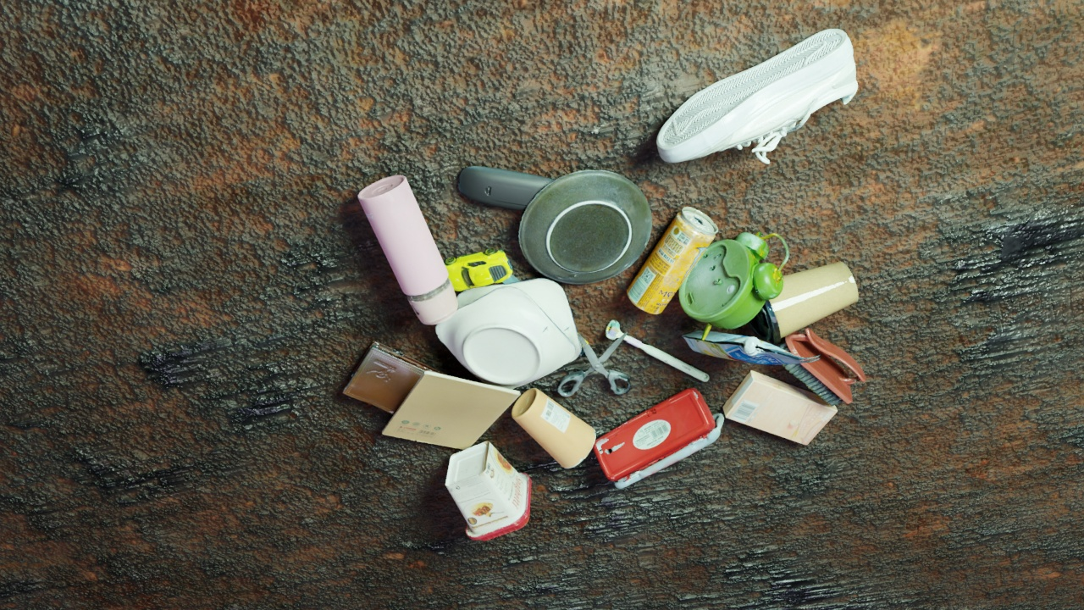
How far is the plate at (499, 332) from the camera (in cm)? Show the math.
Opposite edges: (435, 331), (577, 331)
Physical size parallel to the image plane: about 19.8 cm
Size in the image = 577 - 435 = 142 px
Focal length: about 780 px
Distance = focal length * physical size / size in the image = 780 * 19.8 / 142 = 108.8 cm
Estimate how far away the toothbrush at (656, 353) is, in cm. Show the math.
Opposite edges: (606, 327), (709, 375)
Physical size parallel to the image plane: about 17.0 cm
Size in the image = sqrt((709 - 606)^2 + (375 - 327)^2) = 114 px
Distance = focal length * physical size / size in the image = 780 * 17.0 / 114 = 116.3 cm
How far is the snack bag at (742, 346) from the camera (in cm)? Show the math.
Opposite edges: (682, 336), (818, 359)
Physical size parallel to the image plane: about 18.8 cm
Size in the image = sqrt((818 - 682)^2 + (359 - 336)^2) = 138 px
Distance = focal length * physical size / size in the image = 780 * 18.8 / 138 = 106.3 cm
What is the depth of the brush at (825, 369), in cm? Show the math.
Opposite edges: (785, 338), (852, 395)
Physical size parallel to the image plane: about 13.0 cm
Size in the image = sqrt((852 - 785)^2 + (395 - 338)^2) = 88 px
Distance = focal length * physical size / size in the image = 780 * 13.0 / 88 = 115.2 cm
